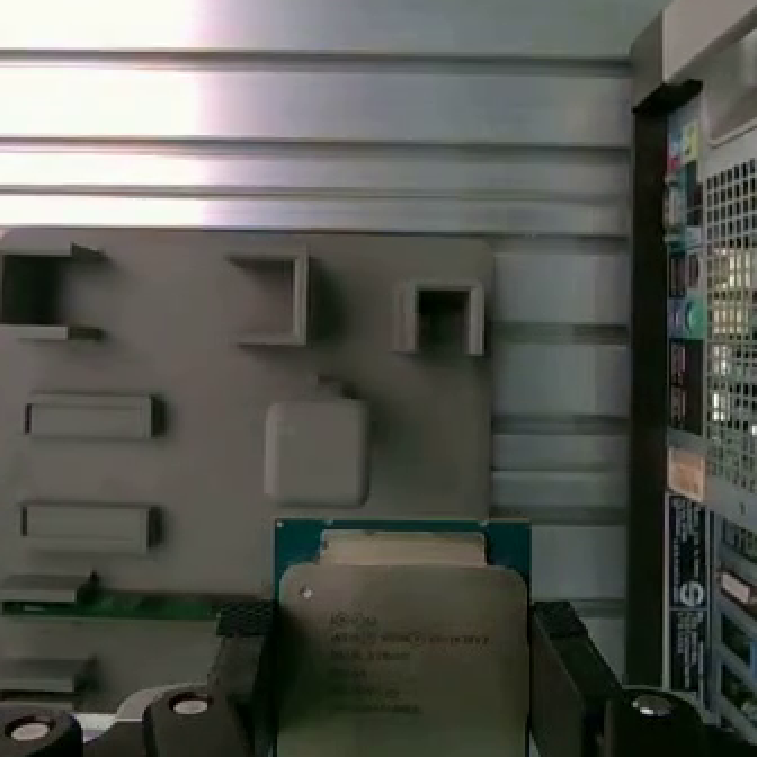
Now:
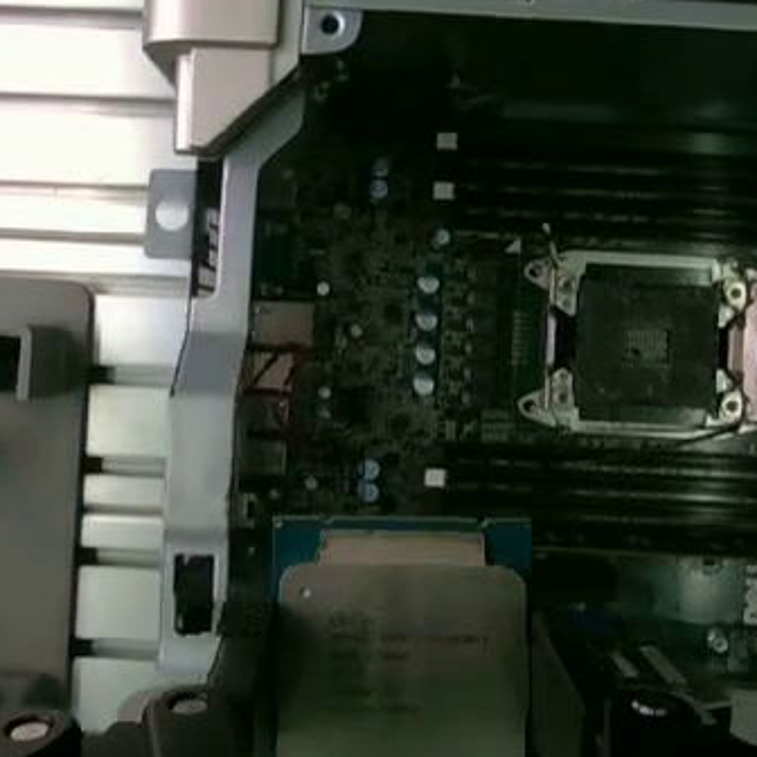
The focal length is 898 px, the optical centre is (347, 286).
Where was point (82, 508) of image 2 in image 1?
[493, 466]
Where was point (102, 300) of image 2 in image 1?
[507, 259]
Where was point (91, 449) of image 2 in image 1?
[501, 407]
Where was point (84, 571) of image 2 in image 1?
hidden
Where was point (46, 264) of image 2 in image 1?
[444, 224]
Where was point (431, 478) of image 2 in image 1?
out of view
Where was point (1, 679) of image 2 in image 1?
hidden
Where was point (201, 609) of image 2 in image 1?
out of view
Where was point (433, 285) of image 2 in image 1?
out of view
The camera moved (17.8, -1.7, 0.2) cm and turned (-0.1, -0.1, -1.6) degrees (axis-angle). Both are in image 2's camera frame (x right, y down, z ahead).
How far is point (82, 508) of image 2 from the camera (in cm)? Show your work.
Match in image 1: (493, 466)
Lens distortion: small
With the camera's turn undone = (493, 466) rotated by (0.1, 0.1, 1.6) degrees = (489, 468)
Shift in x = 489 − 82 = 407 px
Pixels from centre = 489 − 347 = 142 px
Depth = (focal length × move right − pixels from centre × move ahead) ÷ shift = (898 × 17.8 − 142 × 0.2) ÷ 407 = (15984.4 − 28.4) ÷ 407 = 15956 ÷ 407 = 39.2 cm
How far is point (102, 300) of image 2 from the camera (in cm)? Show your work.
Match in image 1: (507, 259)
Lens distortion: small
With the camera's turn undone = (507, 259) rotated by (0.1, 0.1, 1.6) degrees = (509, 262)
Shift in x = 509 − 102 = 407 px
Pixels from centre = 509 − 347 = 162 px
Depth = (focal length × move right − pixels from centre × move ahead) ÷ shift = (898 × 17.8 − 162 × 0.2) ÷ 407 = (15984.4 − 32.4) ÷ 407 = 15952 ÷ 407 = 39.2 cm
